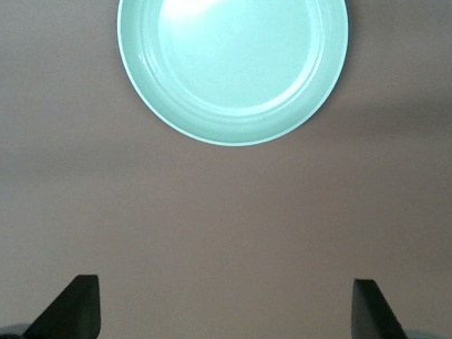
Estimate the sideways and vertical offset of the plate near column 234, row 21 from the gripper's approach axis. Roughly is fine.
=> left 1 cm / up 15 cm
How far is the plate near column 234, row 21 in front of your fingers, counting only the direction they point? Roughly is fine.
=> 24 cm
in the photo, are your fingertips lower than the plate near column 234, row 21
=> yes
